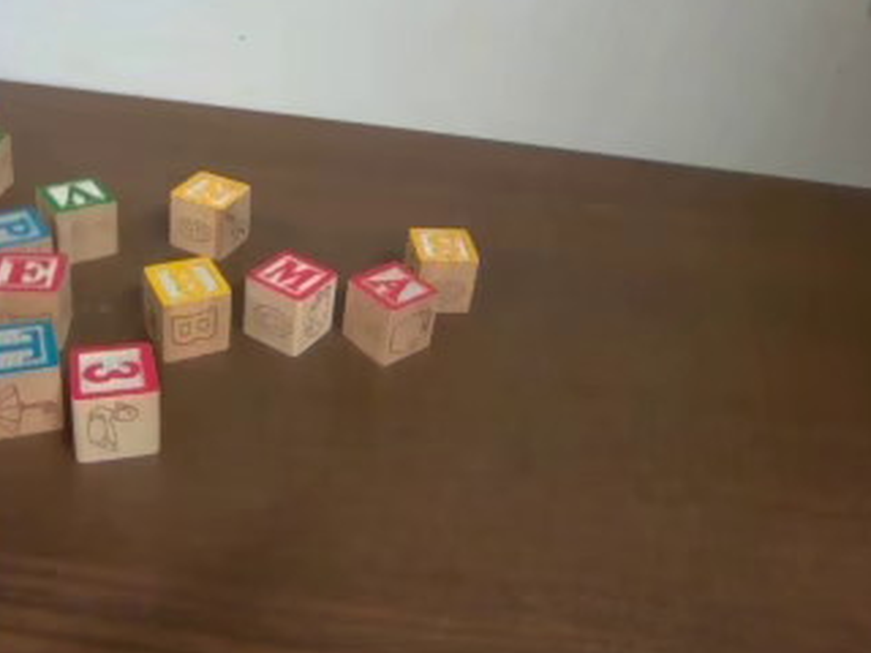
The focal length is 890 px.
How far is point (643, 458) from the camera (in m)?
0.37
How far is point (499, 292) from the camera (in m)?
0.47
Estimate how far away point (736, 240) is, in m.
0.56
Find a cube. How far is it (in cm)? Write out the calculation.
Pixel: (118, 393)
Edge pixels: (112, 347), (118, 458)
Span in pixels = √((118 - 112)² + (458 - 347)²) = 111 px
True span ≈ 4.1 cm
Distance = focal length × true span / span in pixels = 890 × 4.1 / 111 = 32.9 cm
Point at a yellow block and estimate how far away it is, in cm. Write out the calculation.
Pixel: (183, 281)
Edge pixels: (153, 287), (220, 274)
Span in pixels = √((220 - 153)² + (287 - 274)²) = 68 px
True span ≈ 2.9 cm
Distance = focal length × true span / span in pixels = 890 × 2.9 / 68 = 38.0 cm
